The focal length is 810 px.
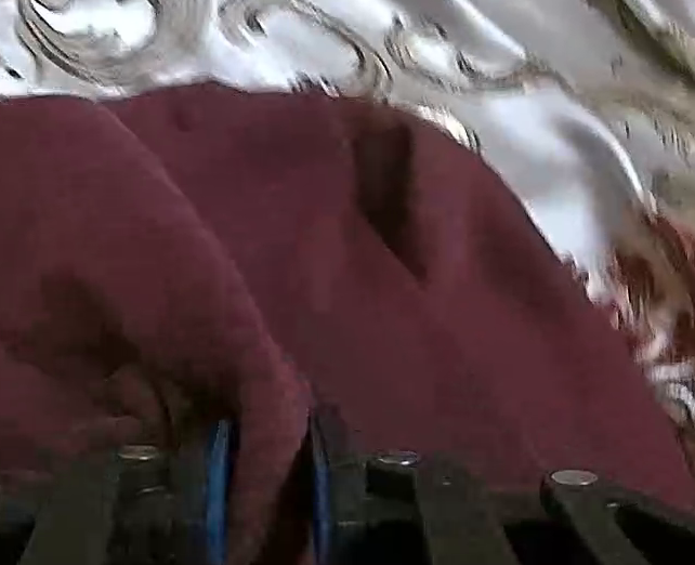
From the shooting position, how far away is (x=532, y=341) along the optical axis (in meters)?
0.25

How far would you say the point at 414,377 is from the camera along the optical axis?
23.6 centimetres

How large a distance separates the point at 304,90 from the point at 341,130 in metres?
0.02

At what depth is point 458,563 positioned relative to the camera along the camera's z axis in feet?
0.26

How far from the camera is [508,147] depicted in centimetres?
29.7

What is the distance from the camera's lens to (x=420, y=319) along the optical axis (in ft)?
0.81

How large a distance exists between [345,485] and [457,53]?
0.25 metres

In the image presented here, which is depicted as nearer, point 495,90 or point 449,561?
point 449,561

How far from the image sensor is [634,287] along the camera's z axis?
255 mm

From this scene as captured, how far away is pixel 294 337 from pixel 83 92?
0.464 feet

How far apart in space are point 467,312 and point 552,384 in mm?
35

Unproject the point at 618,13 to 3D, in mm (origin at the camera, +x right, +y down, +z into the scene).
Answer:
(131, -125, 356)

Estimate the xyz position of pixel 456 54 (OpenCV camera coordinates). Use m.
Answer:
(0.045, -0.091, 0.317)

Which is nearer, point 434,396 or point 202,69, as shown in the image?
point 434,396

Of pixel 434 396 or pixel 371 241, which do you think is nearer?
pixel 434 396

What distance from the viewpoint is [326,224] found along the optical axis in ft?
0.86

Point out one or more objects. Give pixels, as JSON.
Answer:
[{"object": "maroon garment", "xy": [2, 283]}]

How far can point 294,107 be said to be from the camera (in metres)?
0.28
